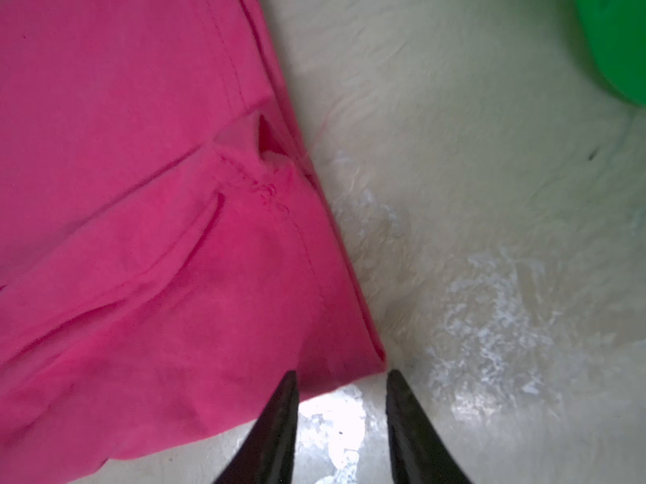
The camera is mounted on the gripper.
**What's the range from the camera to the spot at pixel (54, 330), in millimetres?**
123 millimetres.

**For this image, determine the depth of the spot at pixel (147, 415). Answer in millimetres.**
119 millimetres.

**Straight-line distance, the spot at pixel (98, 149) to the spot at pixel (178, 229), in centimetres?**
5.5 centimetres.

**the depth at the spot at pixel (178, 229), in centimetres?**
11.1 centimetres.

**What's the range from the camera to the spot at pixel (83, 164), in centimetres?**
12.8 centimetres.

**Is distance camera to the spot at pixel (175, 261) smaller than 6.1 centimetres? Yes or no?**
No.

